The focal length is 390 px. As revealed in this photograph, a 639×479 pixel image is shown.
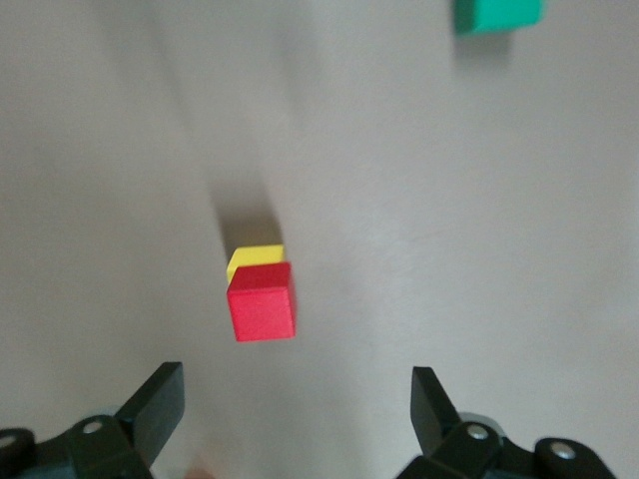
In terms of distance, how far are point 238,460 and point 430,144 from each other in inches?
18.63

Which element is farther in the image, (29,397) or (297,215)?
(29,397)

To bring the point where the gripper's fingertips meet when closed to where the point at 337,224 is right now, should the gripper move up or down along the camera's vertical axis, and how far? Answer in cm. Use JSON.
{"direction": "up", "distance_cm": 8.2}

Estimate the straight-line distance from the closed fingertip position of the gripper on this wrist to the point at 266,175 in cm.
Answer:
24.8

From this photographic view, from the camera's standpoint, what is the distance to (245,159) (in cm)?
36.6

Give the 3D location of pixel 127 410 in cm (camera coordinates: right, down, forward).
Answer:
(-5.9, 5.1, 11.6)

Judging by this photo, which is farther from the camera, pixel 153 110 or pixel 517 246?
pixel 517 246

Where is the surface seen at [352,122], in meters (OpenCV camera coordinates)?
(0.028, -0.112, 0.355)

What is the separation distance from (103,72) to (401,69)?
10.26 inches

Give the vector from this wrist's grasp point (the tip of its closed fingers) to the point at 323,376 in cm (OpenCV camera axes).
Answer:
(1.2, 9.9, 30.5)

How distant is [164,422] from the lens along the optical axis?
132mm

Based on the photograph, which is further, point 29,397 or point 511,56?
point 29,397

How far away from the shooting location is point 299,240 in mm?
400

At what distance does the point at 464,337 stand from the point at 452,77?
0.285 meters

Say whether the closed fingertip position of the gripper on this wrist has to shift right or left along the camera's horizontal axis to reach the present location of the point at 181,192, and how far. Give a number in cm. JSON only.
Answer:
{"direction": "left", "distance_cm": 12.8}

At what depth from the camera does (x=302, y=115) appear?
1.155ft

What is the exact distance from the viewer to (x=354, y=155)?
0.367 m

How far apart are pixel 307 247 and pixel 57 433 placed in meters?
0.417

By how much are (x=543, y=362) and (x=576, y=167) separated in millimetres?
240

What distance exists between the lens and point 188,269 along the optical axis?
41.0cm

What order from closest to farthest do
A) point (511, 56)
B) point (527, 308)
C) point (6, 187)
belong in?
point (511, 56) < point (6, 187) < point (527, 308)

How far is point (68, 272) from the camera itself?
1.339 ft

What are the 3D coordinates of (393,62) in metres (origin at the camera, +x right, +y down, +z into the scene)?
(0.062, -0.158, 0.335)

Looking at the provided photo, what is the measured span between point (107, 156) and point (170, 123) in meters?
0.070

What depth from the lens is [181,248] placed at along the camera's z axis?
401 millimetres

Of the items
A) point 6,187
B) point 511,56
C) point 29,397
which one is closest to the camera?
point 511,56

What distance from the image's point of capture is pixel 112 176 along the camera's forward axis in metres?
0.370
